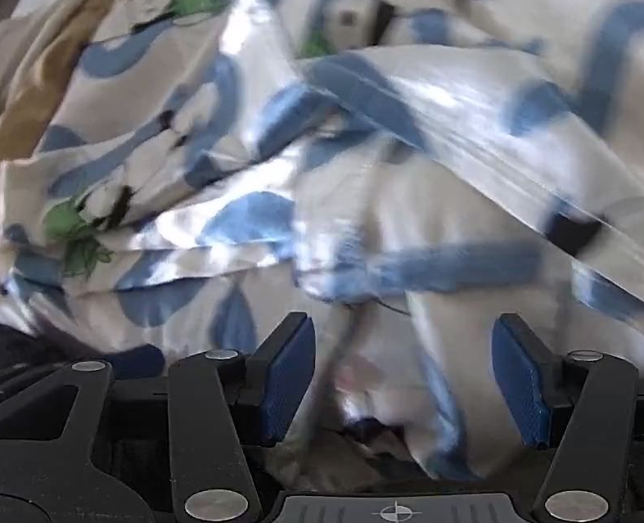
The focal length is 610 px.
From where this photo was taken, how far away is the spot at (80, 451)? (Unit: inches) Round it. 3 in
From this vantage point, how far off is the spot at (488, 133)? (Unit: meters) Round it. 0.20 m
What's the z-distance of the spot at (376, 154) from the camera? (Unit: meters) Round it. 0.24 m
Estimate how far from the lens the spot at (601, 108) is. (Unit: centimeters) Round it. 20 cm
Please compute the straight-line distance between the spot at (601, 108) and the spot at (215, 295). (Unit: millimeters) 191 mm
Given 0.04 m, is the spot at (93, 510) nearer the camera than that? nope
